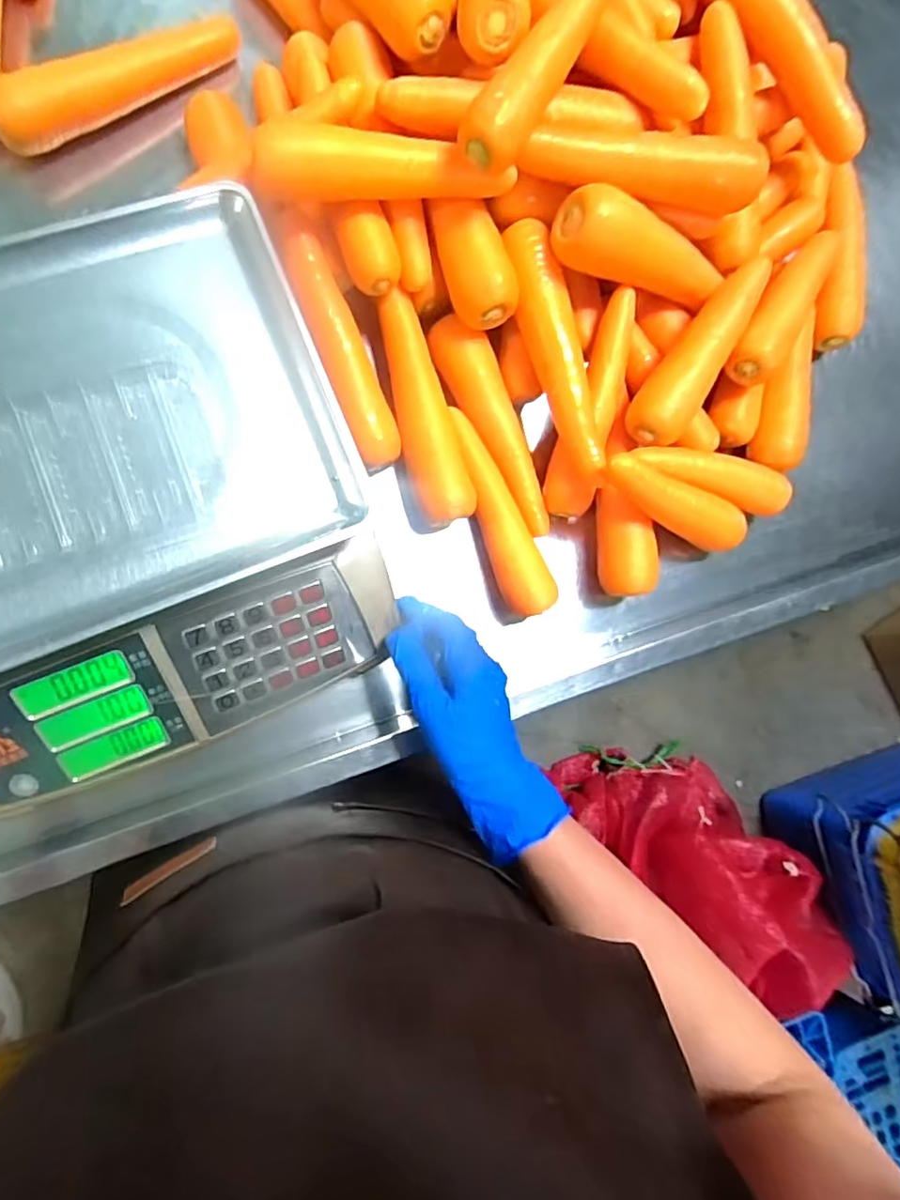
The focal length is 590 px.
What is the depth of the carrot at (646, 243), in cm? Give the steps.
Edges: (553, 217), (722, 276)
True size ≈ 14.4 cm
Size in the image = sqrt((722 - 553)^2 + (276 - 217)^2) = 179 px
Distance from the camera = focal length * true size / size in the image = 590 * 14.4 / 179 = 47.5 cm
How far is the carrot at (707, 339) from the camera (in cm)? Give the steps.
Edges: (761, 256), (639, 445)
True size ≈ 19.4 cm
Size in the image = sqrt((761 - 639)^2 + (445 - 256)^2) = 225 px
Distance from the camera = focal length * true size / size in the image = 590 * 19.4 / 225 = 50.9 cm
